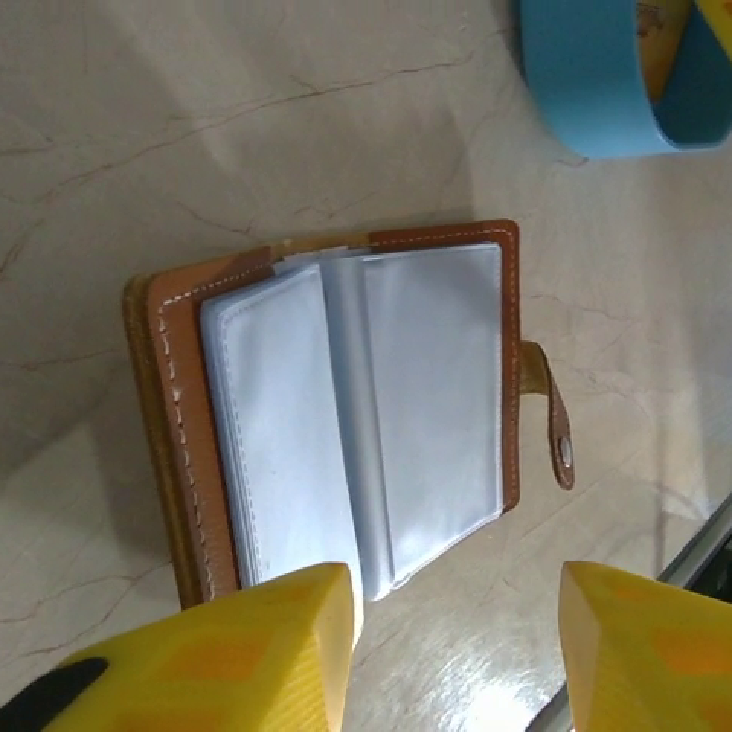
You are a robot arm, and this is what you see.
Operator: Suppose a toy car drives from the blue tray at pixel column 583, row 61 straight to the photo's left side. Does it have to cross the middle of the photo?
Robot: Yes
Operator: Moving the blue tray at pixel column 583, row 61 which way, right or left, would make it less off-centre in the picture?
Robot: Left
